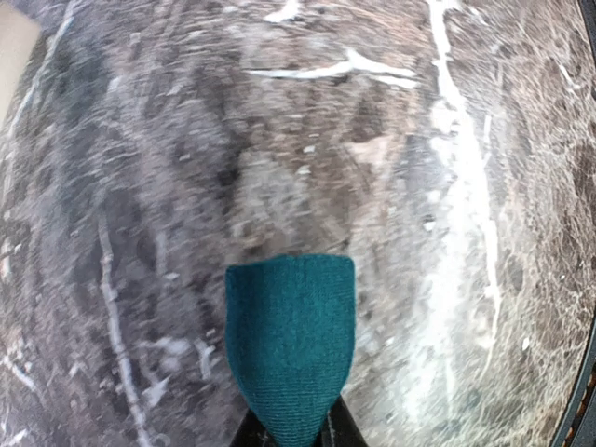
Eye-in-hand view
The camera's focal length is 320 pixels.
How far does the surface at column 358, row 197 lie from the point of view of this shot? ~11.9 centimeters
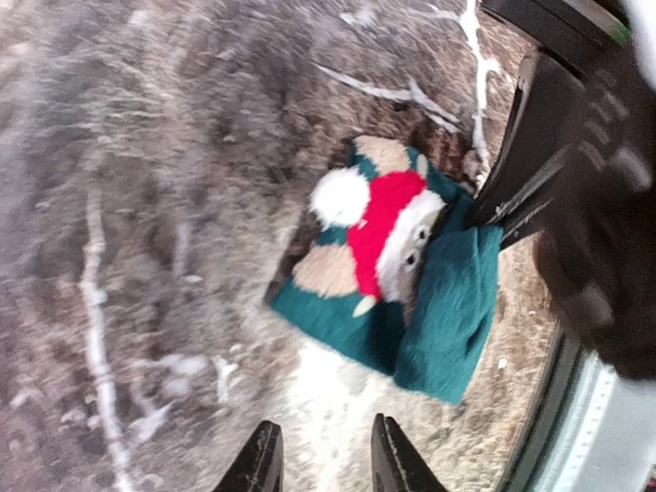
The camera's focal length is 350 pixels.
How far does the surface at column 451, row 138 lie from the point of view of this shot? ~14.9 centimeters
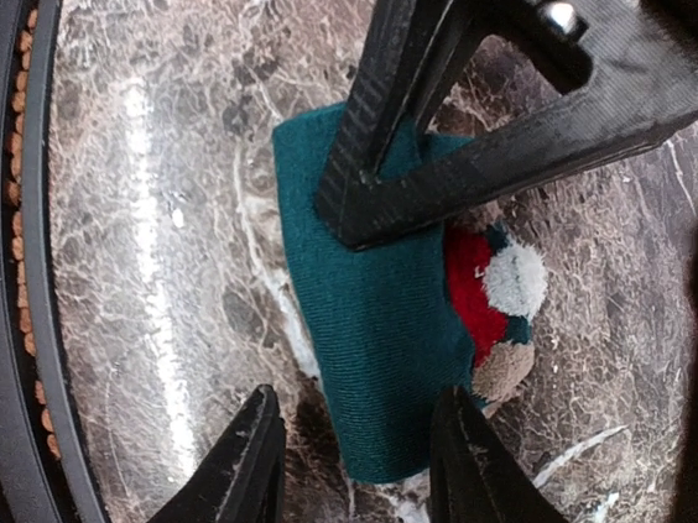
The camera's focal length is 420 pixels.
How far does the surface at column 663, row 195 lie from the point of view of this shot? ~13.9 centimeters
